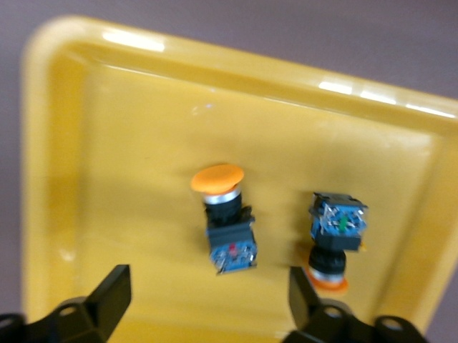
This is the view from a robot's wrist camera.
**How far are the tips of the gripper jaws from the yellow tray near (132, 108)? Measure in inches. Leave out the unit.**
5

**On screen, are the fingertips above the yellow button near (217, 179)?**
no

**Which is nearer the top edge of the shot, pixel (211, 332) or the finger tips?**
the finger tips

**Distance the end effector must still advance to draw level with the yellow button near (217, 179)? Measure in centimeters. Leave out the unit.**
4

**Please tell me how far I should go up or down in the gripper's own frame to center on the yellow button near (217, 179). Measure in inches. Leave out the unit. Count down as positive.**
-2

